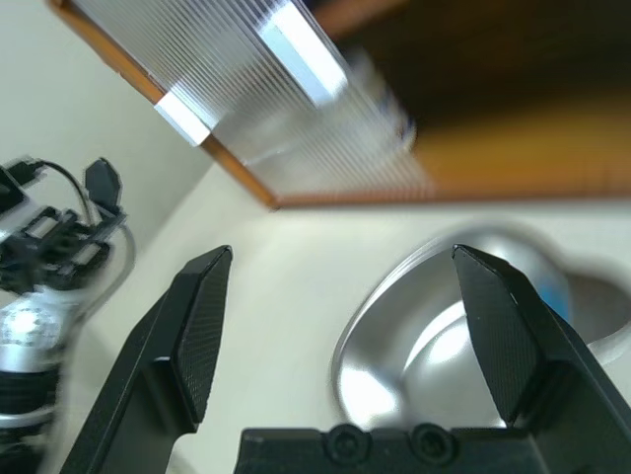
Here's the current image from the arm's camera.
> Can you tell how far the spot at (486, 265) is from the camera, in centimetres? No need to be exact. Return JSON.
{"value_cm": 9}
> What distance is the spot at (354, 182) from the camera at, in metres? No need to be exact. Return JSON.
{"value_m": 0.38}
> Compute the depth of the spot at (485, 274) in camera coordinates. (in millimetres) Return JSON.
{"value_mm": 93}
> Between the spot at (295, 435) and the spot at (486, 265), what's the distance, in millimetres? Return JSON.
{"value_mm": 60}
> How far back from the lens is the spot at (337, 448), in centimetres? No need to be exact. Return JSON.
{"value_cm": 6}
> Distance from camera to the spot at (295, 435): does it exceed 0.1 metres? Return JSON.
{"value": false}
